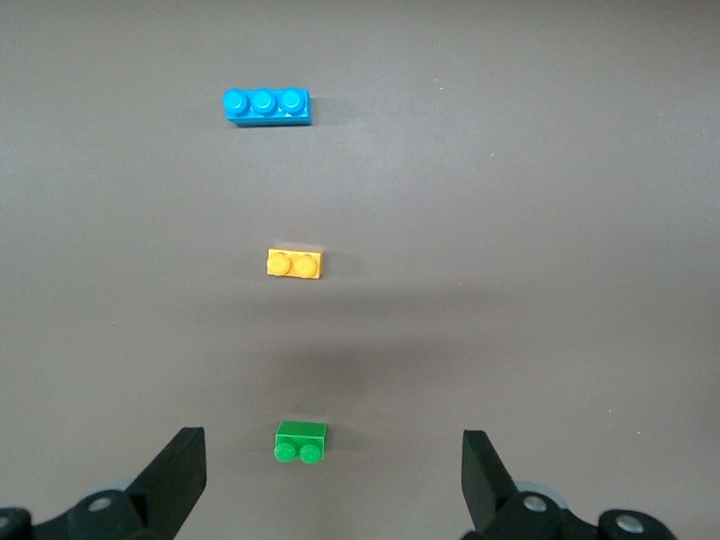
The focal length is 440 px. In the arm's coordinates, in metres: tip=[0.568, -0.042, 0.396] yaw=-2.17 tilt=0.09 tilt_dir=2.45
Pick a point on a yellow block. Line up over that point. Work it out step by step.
Yellow block: at (288, 263)
Spot straight below the gripper: (358, 268)
Gap right in the picture ≈ -0.082 m
Gap up in the picture ≈ 0.013 m
Picture right, in the arm's axes = (cos(yaw), sin(yaw)) = (cos(-2.17), sin(-2.17)) = (-0.564, -0.826)
Picture up, in the arm's axes = (-sin(yaw), cos(yaw)) = (0.826, -0.564)
Move = gap right × picture right + gap up × picture up = -0.082 × (-0.564, -0.826) + 0.013 × (0.826, -0.564) = (0.057, 0.060) m
Target = tip + move = (0.568, -0.042) + (0.057, 0.060) = (0.625, 0.018) m
Distance to move = √(0.057² + 0.060²) = 0.083 m
Lined up before moving (within 0.02 m)? 0.083 ≥ 0.02, so no
